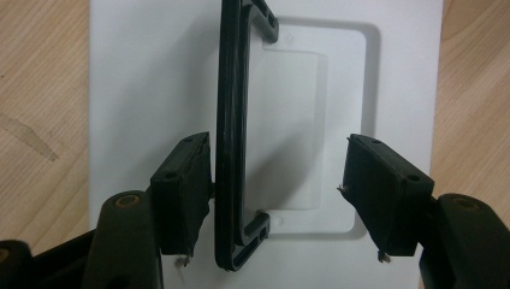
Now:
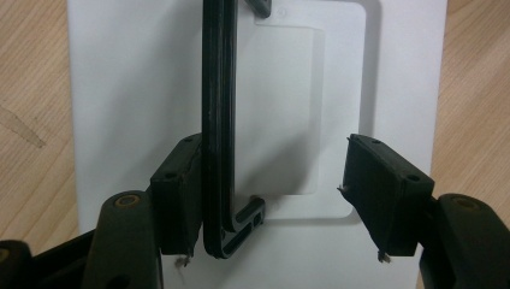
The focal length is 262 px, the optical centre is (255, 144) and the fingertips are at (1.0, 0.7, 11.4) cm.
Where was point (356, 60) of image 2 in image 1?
[357, 82]
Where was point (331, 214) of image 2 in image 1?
[333, 230]
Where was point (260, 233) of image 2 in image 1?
[265, 247]
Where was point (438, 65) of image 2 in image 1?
[434, 86]
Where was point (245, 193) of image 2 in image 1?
[252, 207]
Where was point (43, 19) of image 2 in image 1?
[63, 40]
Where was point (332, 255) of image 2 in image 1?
[334, 269]
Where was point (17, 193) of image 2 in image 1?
[28, 204]
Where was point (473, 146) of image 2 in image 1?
[468, 164]
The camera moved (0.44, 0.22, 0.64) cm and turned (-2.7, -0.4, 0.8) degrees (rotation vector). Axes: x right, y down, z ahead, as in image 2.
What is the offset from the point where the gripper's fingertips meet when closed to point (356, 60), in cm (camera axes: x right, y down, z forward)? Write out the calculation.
In image 1: (357, 82)
Lens distortion: small
With the camera's turn undone = (357, 82) rotated by (2.7, 0.4, -0.8) degrees = (359, 67)
Disparity in y = 67 - 60 = 7 px, too small to triangulate
Depth by eye ≈ 13.2 cm
Right of the camera = (x - centre x) · depth / focal length = (356 - 255) · 13.2 / 262 = 5.1 cm
Down from the camera = (y - centre y) · depth / focal length = (60 - 144) · 13.2 / 262 = -4.2 cm
Offset = (right, down, depth) - fingertips = (5.1, -4.2, 13.2) - (1.0, 0.7, 11.4) = (4.1, -4.9, 1.8) cm
Would the fingertips close on that exact spot? no
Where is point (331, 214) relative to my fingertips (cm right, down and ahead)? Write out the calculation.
In image 1: (333, 230)
Lens distortion: small
With the camera's turn undone = (333, 230) rotated by (2.7, 0.4, -0.8) degrees = (335, 216)
Disparity in x = 335 - 331 = 4 px, too small to triangulate
Depth by eye ≈ 14.1 cm
Right of the camera = (x - centre x) · depth / focal length = (331 - 255) · 14.1 / 262 = 4.1 cm
Down from the camera = (y - centre y) · depth / focal length = (214 - 144) · 14.1 / 262 = 3.8 cm
Offset = (right, down, depth) - fingertips = (4.1, 3.8, 14.1) - (1.0, 0.7, 11.4) = (3.1, 3.1, 2.7) cm
Would the fingertips close on that exact spot? no
